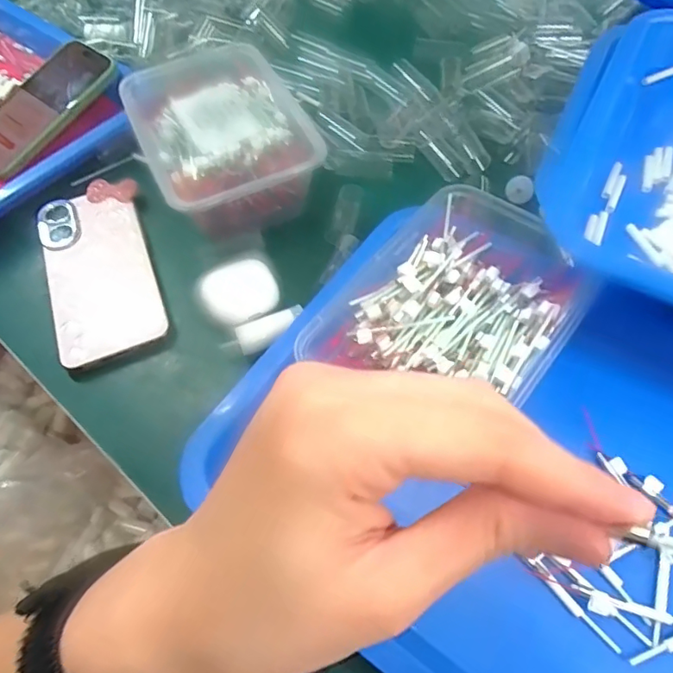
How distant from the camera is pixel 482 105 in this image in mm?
464

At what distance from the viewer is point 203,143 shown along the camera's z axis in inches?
15.19

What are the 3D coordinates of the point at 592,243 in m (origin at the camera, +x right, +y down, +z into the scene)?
(0.144, -0.052, 0.292)

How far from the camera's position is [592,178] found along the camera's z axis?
1.045ft

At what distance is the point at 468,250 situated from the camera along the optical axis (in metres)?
0.321

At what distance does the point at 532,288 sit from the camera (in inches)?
11.92

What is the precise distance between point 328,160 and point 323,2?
27.0cm

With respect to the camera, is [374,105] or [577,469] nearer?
[577,469]

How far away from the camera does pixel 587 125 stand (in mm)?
342

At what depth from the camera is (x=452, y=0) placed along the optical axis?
0.563 metres

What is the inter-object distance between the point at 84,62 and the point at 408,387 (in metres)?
0.509

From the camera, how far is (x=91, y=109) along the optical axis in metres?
0.471

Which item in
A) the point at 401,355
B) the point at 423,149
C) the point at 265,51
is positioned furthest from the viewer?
the point at 265,51

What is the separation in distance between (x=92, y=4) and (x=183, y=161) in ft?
1.101

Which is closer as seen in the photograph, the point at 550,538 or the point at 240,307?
the point at 550,538

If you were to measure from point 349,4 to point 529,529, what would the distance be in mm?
627

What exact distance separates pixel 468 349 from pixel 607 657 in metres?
0.168

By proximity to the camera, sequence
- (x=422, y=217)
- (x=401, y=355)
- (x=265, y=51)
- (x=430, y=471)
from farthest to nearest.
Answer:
(x=265, y=51) → (x=422, y=217) → (x=401, y=355) → (x=430, y=471)

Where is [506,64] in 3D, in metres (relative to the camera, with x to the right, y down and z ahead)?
(0.160, -0.257, 0.490)

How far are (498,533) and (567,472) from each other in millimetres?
22

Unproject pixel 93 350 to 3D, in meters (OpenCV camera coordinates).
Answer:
(-0.164, 0.010, 0.351)

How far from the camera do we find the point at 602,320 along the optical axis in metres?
0.352

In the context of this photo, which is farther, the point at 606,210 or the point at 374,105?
the point at 374,105
